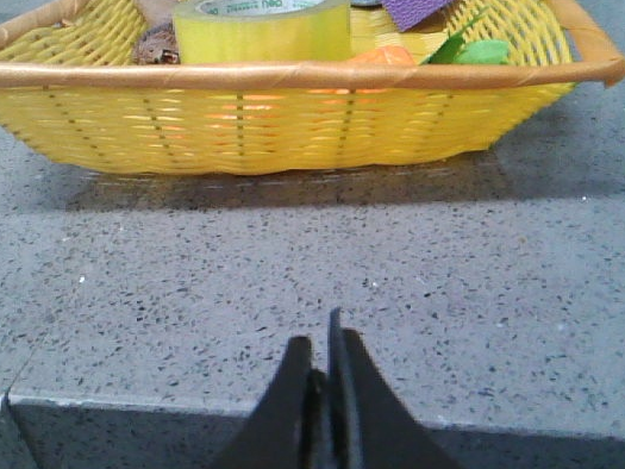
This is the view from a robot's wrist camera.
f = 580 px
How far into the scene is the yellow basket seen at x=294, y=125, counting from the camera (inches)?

10.4 inches.

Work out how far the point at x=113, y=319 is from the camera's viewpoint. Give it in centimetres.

That's 21.5 centimetres.

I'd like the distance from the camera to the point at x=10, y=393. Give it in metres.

Roughly 0.190 metres from the viewpoint.

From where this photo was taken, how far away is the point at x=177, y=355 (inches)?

7.8 inches.

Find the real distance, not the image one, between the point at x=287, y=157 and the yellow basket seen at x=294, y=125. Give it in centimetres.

Close to 2.5 centimetres.

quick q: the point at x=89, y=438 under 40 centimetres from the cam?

Yes.

